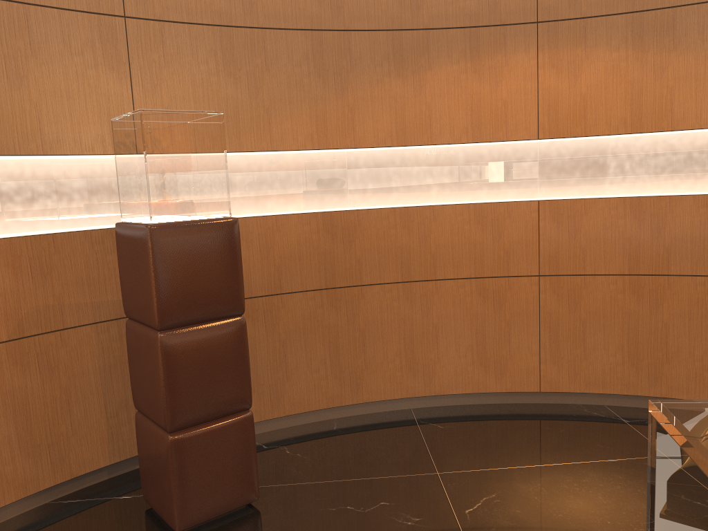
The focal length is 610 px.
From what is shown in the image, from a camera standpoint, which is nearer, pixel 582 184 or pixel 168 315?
pixel 168 315

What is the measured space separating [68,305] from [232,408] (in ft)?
3.57

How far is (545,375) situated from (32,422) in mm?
3215

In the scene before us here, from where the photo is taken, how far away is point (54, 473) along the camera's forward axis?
10.8 ft

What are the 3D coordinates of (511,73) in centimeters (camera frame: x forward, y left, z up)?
(404, -104, 126)

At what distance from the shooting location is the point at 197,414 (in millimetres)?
2901

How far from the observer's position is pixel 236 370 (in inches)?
118

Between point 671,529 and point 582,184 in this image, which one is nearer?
point 671,529

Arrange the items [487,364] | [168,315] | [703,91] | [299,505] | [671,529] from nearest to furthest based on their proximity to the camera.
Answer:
[671,529]
[168,315]
[299,505]
[703,91]
[487,364]

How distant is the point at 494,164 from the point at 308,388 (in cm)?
197

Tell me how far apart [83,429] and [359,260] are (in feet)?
6.41

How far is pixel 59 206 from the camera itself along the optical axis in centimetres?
323

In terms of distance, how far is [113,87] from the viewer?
337 cm

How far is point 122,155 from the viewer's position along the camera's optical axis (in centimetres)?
291

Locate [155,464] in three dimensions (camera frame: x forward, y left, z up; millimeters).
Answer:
(2970, 963, -966)

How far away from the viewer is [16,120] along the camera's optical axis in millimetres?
3052

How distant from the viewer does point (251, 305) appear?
3927 millimetres

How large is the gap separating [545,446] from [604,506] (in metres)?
0.69

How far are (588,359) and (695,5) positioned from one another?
232 cm

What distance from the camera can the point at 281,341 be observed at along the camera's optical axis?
159 inches

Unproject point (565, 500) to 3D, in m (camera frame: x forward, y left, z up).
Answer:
(3.09, -1.07, -1.18)

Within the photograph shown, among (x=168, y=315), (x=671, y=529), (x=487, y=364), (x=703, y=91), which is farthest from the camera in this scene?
(x=487, y=364)
